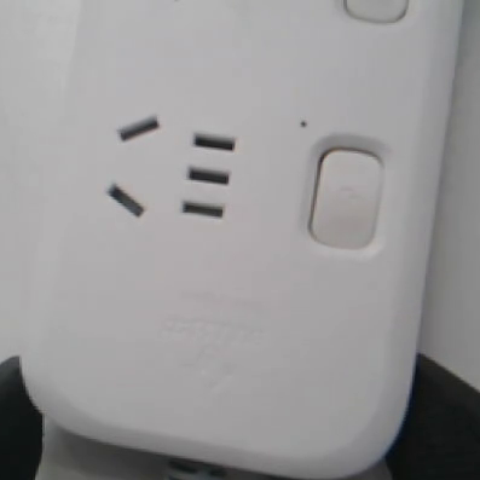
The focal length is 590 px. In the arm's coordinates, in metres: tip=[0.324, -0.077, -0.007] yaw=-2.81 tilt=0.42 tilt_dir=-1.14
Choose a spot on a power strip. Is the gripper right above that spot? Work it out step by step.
Power strip: pixel (225, 304)
Spot straight below the gripper: (219, 422)
Error right in the picture ≈ 0.002 m
Error up in the picture ≈ 0.024 m
Picture right, in the arm's axes = (cos(yaw), sin(yaw)) = (cos(-2.81), sin(-2.81)) = (-0.946, -0.326)
Picture up, in the arm's axes = (-sin(yaw), cos(yaw)) = (0.326, -0.946)
Move = error right * picture right + error up * picture up = 0.002 * (-0.946, -0.326) + 0.024 * (0.326, -0.946) = (0.006, -0.023) m
New position = tip + move = (0.324, -0.077) + (0.006, -0.023) = (0.330, -0.100) m
Distance to move = sqrt(0.006^2 + (-0.023)^2) = 0.024 m
Lined up (within 0.02 m)? 0.024 >= 0.02, so no
